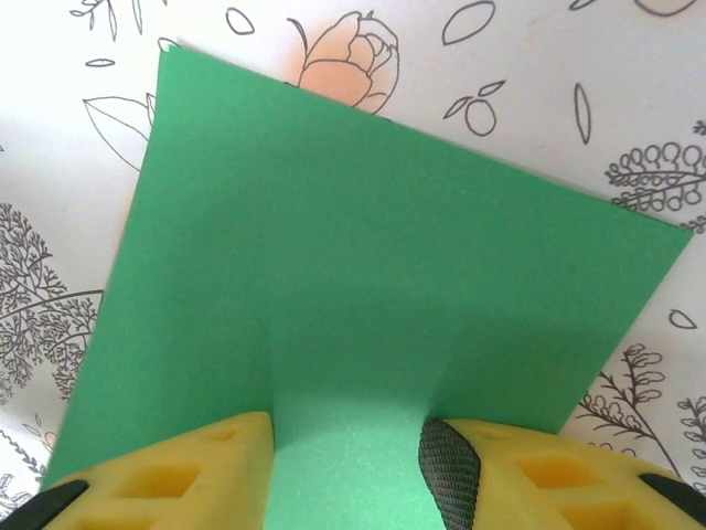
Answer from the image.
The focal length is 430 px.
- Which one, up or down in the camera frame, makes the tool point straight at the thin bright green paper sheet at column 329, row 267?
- Up, toward the thin bright green paper sheet.
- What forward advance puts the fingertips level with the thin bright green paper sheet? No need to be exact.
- It's 5 millimetres.
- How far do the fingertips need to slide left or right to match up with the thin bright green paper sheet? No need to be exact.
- Probably 6 millimetres left.
